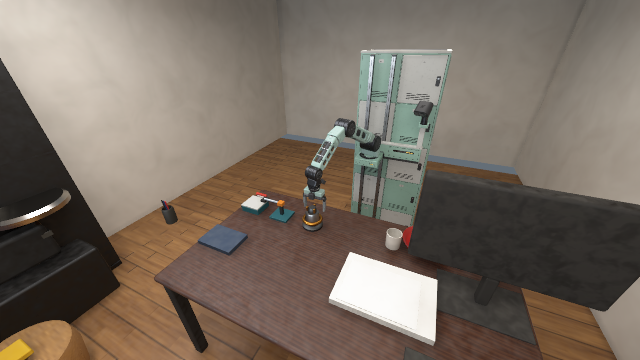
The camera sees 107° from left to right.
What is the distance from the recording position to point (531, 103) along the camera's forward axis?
11.211 feet

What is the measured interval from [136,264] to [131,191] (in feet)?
2.894

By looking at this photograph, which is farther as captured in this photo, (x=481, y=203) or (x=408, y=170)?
(x=408, y=170)

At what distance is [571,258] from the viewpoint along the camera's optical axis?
0.815 m

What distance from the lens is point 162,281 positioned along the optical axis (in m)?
1.205

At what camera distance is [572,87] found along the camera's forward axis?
2690mm

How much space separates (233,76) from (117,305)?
313.8cm

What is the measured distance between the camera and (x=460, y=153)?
410.2 cm

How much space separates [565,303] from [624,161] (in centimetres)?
115.7

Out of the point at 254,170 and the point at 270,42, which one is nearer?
the point at 254,170

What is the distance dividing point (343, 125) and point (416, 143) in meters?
0.685

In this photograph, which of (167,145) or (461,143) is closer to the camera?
(167,145)

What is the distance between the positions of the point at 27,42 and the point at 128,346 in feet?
7.676

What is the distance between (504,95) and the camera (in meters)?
3.502

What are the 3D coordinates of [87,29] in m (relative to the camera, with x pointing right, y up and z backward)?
(-2.016, 1.305, -2.084)

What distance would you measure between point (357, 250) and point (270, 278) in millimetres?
497

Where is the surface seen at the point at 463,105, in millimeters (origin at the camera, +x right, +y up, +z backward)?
(2250, 1168, -3768)

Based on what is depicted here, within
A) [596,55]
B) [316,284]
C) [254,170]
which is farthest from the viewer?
[254,170]

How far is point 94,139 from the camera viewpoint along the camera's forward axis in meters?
2.279

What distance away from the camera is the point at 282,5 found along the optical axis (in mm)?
4208

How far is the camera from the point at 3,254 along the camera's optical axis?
1486mm

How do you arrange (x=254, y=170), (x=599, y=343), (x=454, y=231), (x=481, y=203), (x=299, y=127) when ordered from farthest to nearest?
(x=299, y=127) → (x=254, y=170) → (x=599, y=343) → (x=454, y=231) → (x=481, y=203)

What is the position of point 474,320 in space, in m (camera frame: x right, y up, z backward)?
(0.646, -0.588, -1.005)
